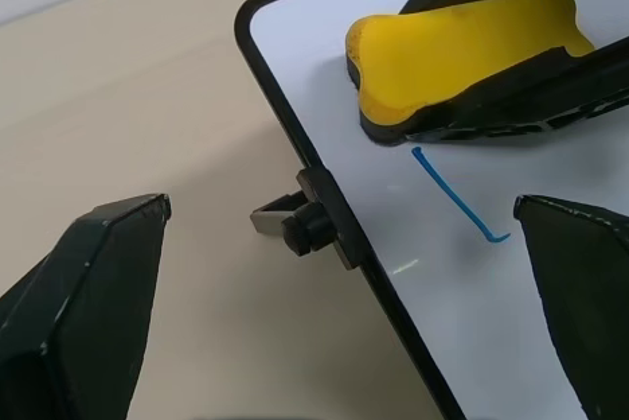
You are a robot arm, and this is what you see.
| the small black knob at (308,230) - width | 1.6 centimetres |
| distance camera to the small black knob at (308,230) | 16.1 centimetres |
